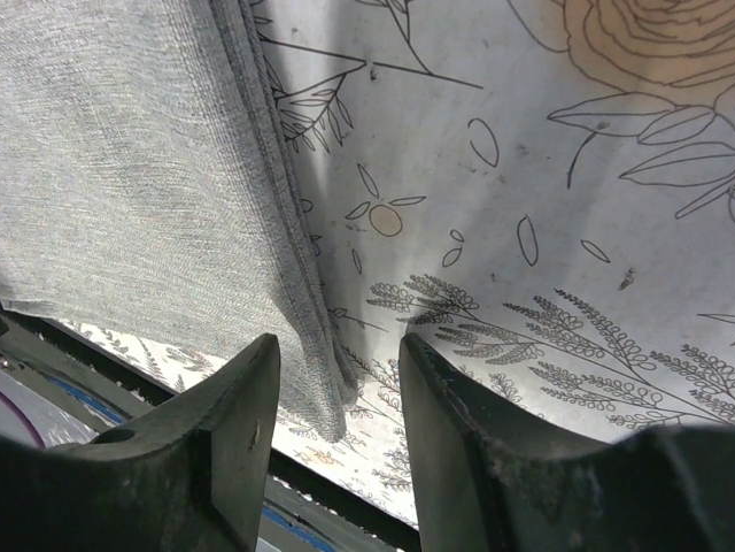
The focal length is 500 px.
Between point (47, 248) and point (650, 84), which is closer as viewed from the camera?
point (650, 84)

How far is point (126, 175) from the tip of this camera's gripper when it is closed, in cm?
8.6

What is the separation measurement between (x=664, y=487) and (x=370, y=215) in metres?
0.101

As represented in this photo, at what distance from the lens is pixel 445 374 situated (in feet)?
0.348

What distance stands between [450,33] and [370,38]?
17 millimetres

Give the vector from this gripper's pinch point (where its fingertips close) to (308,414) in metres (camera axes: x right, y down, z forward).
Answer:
(-0.015, 0.034, 0.045)

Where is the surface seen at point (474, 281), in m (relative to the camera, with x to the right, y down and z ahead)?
(0.026, 0.001, 0.125)

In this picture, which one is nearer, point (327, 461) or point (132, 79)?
point (132, 79)

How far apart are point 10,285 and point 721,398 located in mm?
316

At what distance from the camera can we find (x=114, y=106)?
0.137m

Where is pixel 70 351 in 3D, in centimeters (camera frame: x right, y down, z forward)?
(-19.9, 5.0, 32.0)

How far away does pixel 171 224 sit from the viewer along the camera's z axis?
0.525ft

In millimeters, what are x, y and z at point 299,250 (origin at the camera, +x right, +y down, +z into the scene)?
(-20, -7, 141)

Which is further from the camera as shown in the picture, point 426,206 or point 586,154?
point 426,206

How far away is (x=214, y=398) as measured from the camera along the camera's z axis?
9.1cm

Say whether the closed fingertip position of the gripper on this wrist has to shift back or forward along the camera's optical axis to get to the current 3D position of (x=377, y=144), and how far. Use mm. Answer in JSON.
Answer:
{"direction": "back", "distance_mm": 35}

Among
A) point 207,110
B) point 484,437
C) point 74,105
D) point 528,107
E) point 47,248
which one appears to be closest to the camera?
point 484,437

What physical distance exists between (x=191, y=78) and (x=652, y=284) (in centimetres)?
11.0

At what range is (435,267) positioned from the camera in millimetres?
128

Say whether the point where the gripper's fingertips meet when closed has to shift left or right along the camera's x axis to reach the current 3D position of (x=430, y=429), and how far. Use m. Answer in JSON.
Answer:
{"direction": "right", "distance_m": 0.021}

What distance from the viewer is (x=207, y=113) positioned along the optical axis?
0.115 meters

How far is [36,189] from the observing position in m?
0.193

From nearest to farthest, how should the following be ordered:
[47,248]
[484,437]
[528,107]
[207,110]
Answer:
[484,437] < [528,107] < [207,110] < [47,248]

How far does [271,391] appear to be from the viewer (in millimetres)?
127

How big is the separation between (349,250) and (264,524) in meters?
0.278

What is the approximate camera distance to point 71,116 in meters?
0.149

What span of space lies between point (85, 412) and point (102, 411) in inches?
1.30
